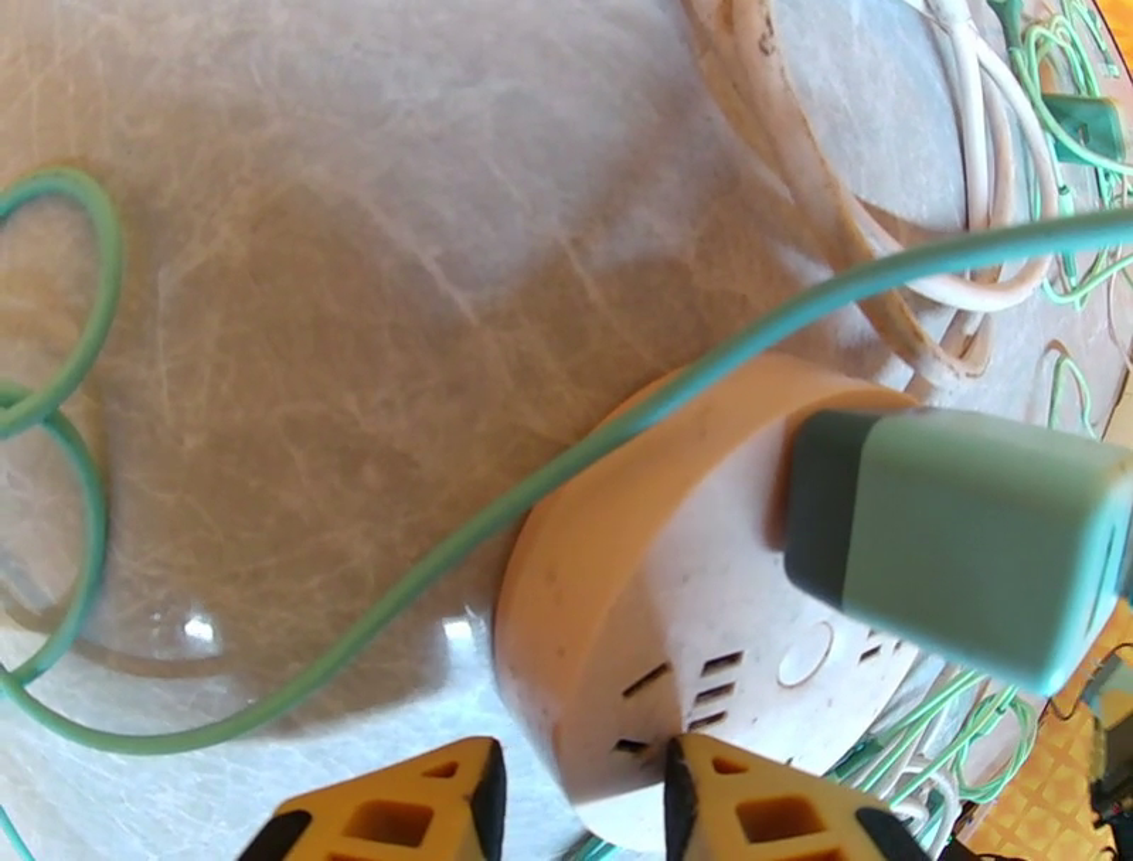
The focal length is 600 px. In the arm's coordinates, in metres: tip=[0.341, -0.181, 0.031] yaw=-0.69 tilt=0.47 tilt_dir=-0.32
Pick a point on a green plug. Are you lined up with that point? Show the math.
Green plug: pixel (963, 545)
Where the gripper would land: (588, 746)
Gap right in the picture ≈ 0.029 m
Gap up in the picture ≈ 0.047 m
Picture right, in the arm's axes = (cos(yaw), sin(yaw)) = (cos(-0.69), sin(-0.69)) = (0.771, -0.637)
Picture up, in the arm's axes = (-sin(yaw), cos(yaw)) = (0.637, 0.771)
Move = gap right × picture right + gap up × picture up = 0.029 × (0.771, -0.637) + 0.047 × (0.637, 0.771) = (0.052, 0.018) m
Target = tip + move = (0.341, -0.181) + (0.052, 0.018) = (0.393, -0.163) m
Distance to move = √(0.052² + 0.018²) = 0.055 m
Lined up (within 0.02 m)? 0.055 ≥ 0.02, so no
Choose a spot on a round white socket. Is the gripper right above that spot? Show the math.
Round white socket: pixel (666, 623)
Where the gripper would land: (588, 746)
Gap right in the picture ≈ 0.007 m
Gap up in the picture ≈ 0.028 m
Picture right, in the arm's axes = (cos(yaw), sin(yaw)) = (cos(-0.69), sin(-0.69)) = (0.771, -0.637)
Picture up, in the arm's axes = (-sin(yaw), cos(yaw)) = (0.637, 0.771)
Move = gap right × picture right + gap up × picture up = 0.007 × (0.771, -0.637) + 0.028 × (0.637, 0.771) = (0.023, 0.017) m
Target = tip + move = (0.341, -0.181) + (0.023, 0.017) = (0.364, -0.164) m
Distance to move = √(0.023² + 0.017²) = 0.029 m
Lined up (within 0.02 m)? 0.029 ≥ 0.02, so no
